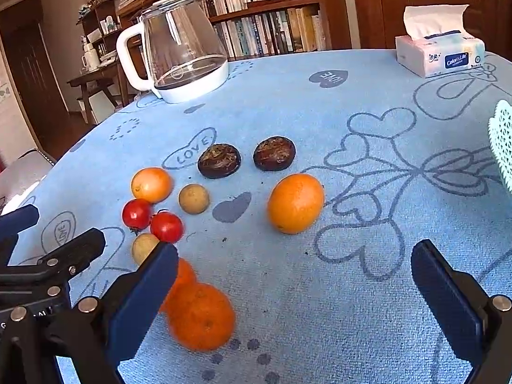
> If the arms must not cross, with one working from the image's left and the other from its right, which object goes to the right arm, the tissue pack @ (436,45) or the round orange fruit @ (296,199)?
the tissue pack
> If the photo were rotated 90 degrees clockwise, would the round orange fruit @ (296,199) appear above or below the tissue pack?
above
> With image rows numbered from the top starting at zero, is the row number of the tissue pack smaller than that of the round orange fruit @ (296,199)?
yes
